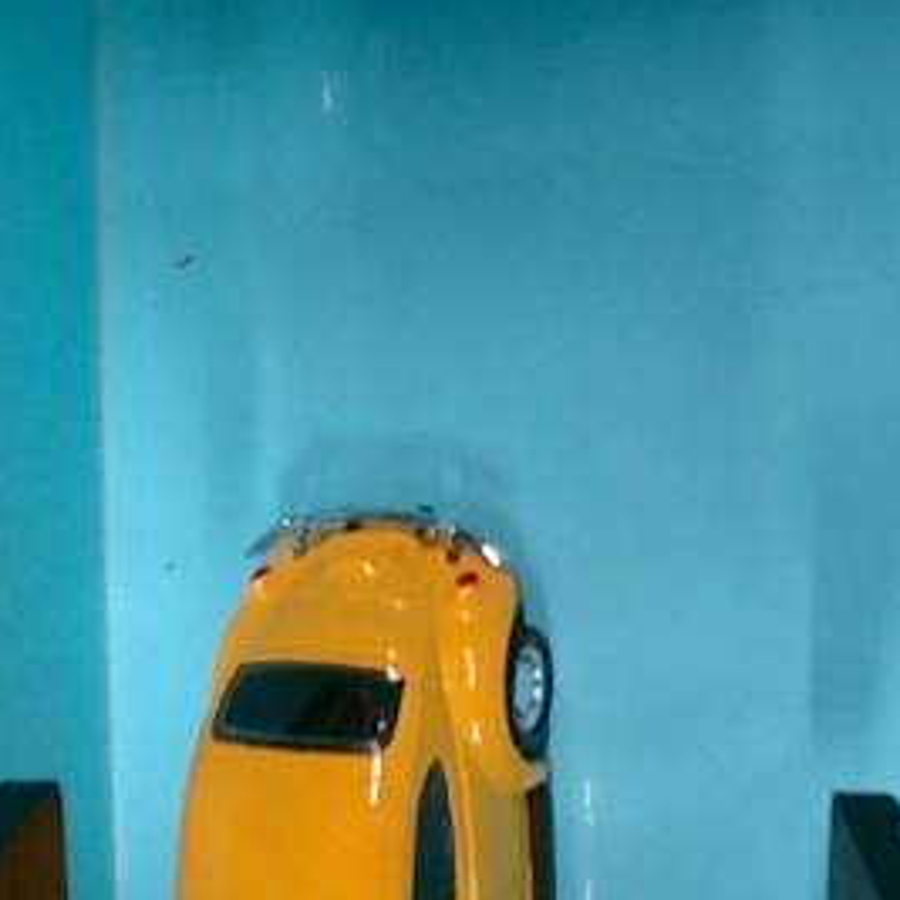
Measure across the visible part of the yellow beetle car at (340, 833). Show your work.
Real span ≈ 5.1 cm
Endpoints: (180, 839), (550, 827)
Span in pixels = √((550 - 180)² + (839 - 827)²) = 370 px
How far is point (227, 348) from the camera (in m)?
0.208
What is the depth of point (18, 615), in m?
0.197
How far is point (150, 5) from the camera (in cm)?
21.4
